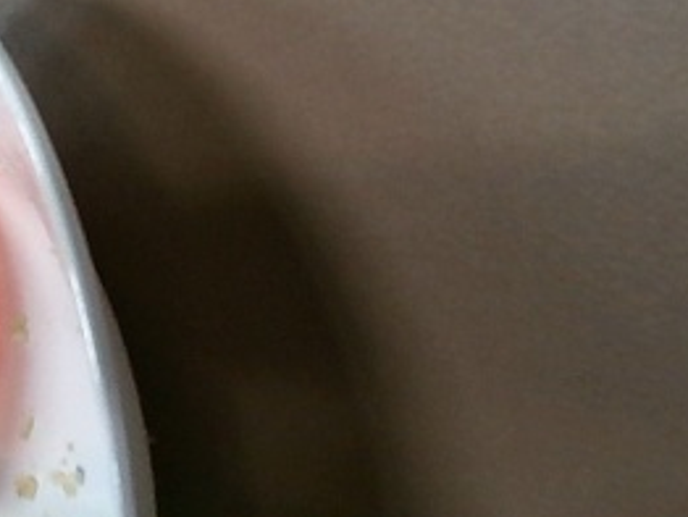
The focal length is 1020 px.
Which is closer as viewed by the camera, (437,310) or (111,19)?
(437,310)

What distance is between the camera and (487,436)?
0.141 metres

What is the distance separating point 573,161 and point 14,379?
0.132 metres

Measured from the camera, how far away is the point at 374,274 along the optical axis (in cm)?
15.1

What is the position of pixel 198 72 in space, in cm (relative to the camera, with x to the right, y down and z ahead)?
(-2.5, -3.2, 17.1)

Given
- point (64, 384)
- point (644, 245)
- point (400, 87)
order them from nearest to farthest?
point (644, 245) → point (400, 87) → point (64, 384)

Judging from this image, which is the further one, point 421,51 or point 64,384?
point 64,384

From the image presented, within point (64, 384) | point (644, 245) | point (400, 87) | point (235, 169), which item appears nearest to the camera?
point (644, 245)

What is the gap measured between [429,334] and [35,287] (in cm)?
9.0

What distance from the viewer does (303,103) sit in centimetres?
15.6

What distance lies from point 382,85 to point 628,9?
3.8 cm

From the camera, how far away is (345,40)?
5.83 inches

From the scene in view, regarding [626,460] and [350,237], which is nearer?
[626,460]

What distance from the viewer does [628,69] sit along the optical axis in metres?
0.119

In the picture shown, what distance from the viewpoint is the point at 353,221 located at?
152mm

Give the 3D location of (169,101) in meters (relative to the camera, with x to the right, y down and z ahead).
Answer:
(-0.031, -0.028, 0.178)

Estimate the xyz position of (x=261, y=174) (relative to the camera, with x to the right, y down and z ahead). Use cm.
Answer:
(-1.4, -1.4, 16.3)

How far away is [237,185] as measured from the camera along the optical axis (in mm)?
168

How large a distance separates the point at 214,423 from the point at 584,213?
8.2 cm

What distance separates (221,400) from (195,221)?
0.103 feet

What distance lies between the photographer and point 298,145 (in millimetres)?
157

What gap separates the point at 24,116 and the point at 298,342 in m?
0.056

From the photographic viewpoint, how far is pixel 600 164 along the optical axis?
0.406 feet
